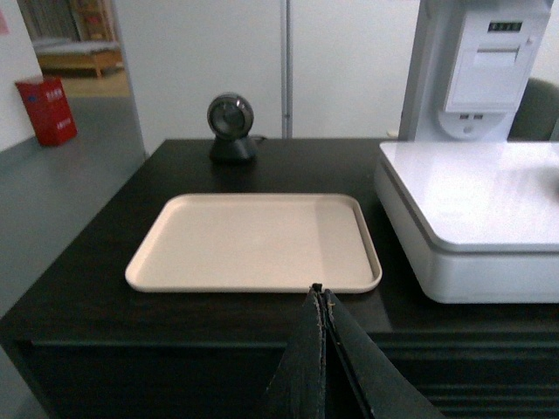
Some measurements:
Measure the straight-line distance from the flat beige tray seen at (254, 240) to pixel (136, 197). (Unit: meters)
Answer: 0.252 meters
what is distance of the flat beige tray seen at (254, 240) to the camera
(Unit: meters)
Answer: 0.490 meters
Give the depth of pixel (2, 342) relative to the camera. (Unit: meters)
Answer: 0.370 meters
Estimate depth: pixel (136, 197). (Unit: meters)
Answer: 0.605 meters
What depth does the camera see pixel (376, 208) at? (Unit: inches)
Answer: 22.1 inches
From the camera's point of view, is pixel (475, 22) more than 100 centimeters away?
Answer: no
